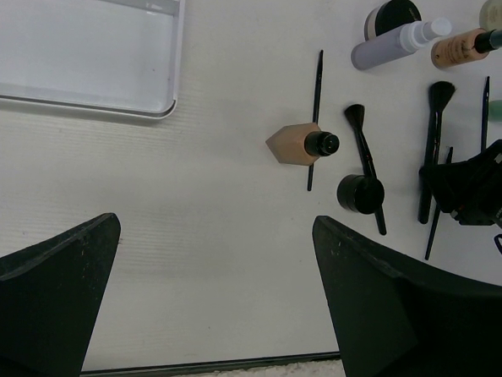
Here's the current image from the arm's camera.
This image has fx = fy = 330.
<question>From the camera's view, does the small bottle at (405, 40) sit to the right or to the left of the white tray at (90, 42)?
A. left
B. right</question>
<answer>B. right</answer>
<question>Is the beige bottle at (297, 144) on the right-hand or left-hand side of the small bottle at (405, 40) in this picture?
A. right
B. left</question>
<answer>B. left</answer>
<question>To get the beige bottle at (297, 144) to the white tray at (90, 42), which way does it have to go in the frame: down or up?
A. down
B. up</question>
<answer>B. up</answer>
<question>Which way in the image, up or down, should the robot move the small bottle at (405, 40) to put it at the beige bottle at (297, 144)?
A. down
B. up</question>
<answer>A. down</answer>
